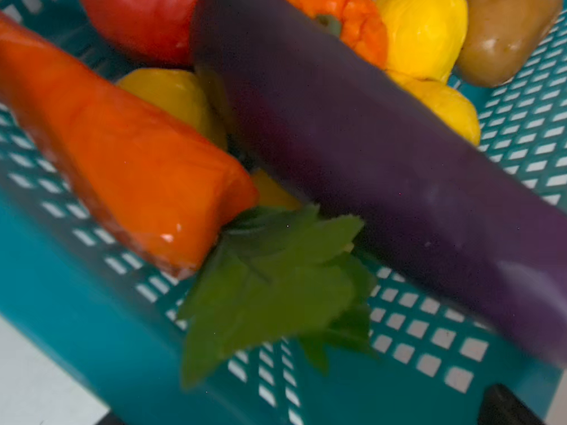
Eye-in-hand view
Which horizontal way, in image terms, does the long eggplant located at (x=414, y=181) need to be moved to align with the gripper?
A. left B. right
A. left
Which horizontal direction does the basket located at (x=93, y=322) take toward the long eggplant located at (x=414, y=181) in this image, right or left?
A. right B. left
A. right
Relative to the photo, should the basket located at (x=93, y=322) be pushed down or up so it arrives at the long eggplant located at (x=414, y=181)?
A. down B. up
B. up
